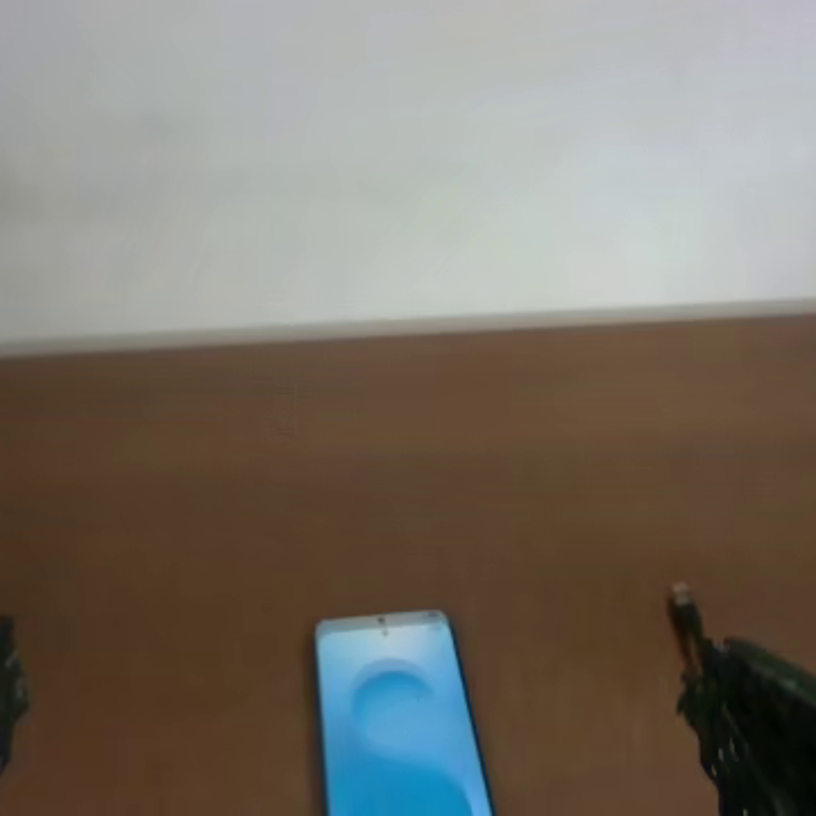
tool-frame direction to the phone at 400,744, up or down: down
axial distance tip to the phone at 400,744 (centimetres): 17.5
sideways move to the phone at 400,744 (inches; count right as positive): 0.6
